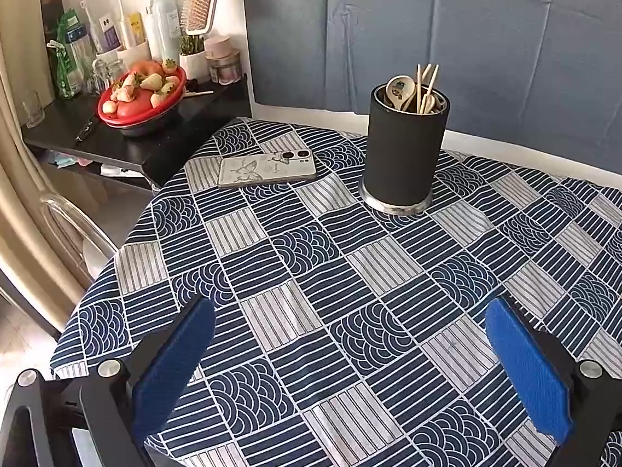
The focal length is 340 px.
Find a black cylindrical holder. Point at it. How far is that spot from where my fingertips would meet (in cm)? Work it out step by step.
Where the fingertips would meet: at (347, 290), depth ≈ 13.1 cm
Black cylindrical holder: at (402, 142), depth ≈ 41.3 cm
Ahead = object depth - fingertip depth = 41.3 - 13.1 = 28.2 cm
Right of the fingertips ≈ 6.9 cm
Down from the fingertips ≈ -11.1 cm
Total distance = √(ahead² + right² + down²) = √(28.2² + 6.9² + (-11.1)²) = 31.1 cm
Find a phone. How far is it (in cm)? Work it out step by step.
Position in the image: (284, 166)
Edge pixels: (219, 173), (314, 163)
Size in pixels = √((314 - 219)² + (173 - 163)²) = 96 px
True size ≈ 16.1 cm
Distance from the camera = focal length × true size / size in pixels = 340 × 16.1 / 96 = 57.0 cm
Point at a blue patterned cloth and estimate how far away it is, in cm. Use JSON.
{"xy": [350, 386], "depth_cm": 30.4}
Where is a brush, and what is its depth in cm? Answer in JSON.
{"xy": [199, 11], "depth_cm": 49.4}
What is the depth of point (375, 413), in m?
0.283
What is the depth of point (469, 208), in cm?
50.1
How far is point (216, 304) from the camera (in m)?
0.364
